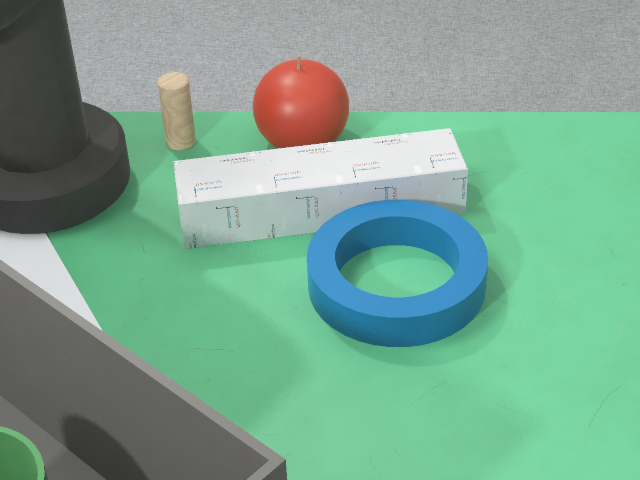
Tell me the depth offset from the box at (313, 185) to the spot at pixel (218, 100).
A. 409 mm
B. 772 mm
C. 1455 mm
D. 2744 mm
C.
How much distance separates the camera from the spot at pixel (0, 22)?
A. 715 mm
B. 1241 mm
A.
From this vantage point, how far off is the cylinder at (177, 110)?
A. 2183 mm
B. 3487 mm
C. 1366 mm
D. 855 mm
D.
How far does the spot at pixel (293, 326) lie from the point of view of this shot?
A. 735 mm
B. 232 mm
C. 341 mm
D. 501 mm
A.
